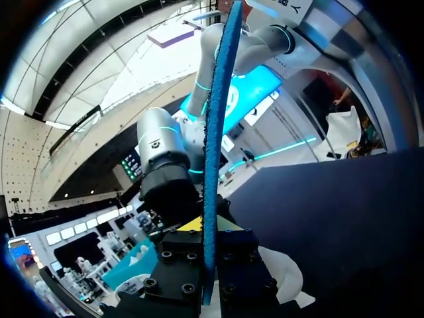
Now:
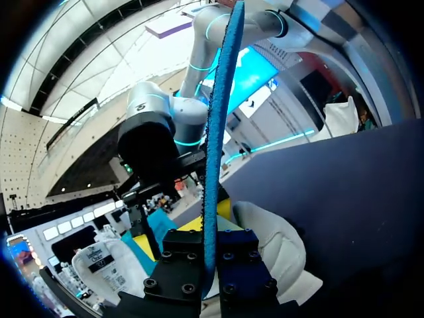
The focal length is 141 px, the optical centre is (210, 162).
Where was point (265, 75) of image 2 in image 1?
[269, 86]
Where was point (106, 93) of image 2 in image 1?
[109, 100]
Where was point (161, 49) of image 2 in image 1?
[163, 57]
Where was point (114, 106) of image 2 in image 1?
[118, 114]
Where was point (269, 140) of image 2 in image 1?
[273, 148]
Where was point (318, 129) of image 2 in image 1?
[321, 137]
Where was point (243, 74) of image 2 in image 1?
[248, 87]
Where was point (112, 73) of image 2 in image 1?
[115, 80]
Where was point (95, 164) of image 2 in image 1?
[98, 171]
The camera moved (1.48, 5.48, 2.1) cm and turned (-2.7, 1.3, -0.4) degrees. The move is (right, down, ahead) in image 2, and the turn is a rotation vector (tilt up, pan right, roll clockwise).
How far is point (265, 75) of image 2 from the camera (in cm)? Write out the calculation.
Match in image 1: (269, 86)
Lens distortion: too large to triangulate
Depth: about 111.0 cm
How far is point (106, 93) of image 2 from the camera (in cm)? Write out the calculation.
Match in image 1: (109, 100)
Lens distortion: too large to triangulate
Depth: about 468.1 cm
